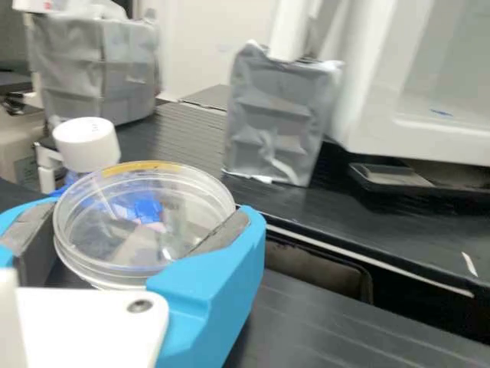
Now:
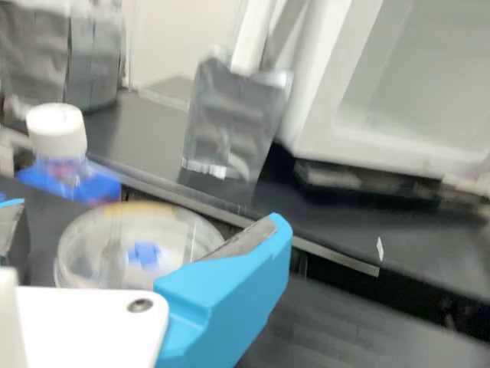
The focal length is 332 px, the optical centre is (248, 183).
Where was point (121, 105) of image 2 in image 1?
[159, 117]
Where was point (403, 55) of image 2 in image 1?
[465, 37]
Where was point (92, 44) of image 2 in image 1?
[126, 53]
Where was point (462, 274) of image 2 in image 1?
out of view
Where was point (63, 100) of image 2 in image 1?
[100, 115]
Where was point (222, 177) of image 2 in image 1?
[268, 182]
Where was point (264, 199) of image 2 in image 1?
[316, 206]
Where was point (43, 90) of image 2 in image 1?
[80, 105]
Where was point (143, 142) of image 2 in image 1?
[181, 151]
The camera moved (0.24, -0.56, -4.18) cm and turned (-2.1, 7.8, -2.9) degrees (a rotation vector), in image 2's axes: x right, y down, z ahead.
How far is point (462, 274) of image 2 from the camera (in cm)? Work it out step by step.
In image 1: out of view, so can't triangulate
Depth ≈ 32.2 cm
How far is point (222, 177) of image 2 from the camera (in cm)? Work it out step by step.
In image 1: (268, 182)
Lens distortion: small
Without the rotation = (268, 182) rotated by (2.1, -7.8, 2.9) degrees = (223, 170)
Shift in y = 170 - 177 = -7 px, too small to triangulate
Depth ≈ 37.7 cm
